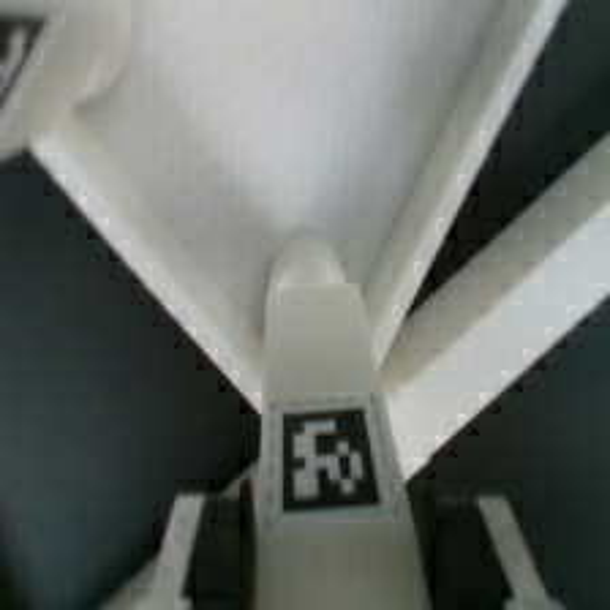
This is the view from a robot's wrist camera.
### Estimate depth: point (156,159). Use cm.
16.7

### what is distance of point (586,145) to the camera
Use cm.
18.2

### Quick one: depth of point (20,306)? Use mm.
174

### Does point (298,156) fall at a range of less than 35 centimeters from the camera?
yes

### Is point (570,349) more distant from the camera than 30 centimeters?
no

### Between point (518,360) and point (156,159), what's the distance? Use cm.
14.6

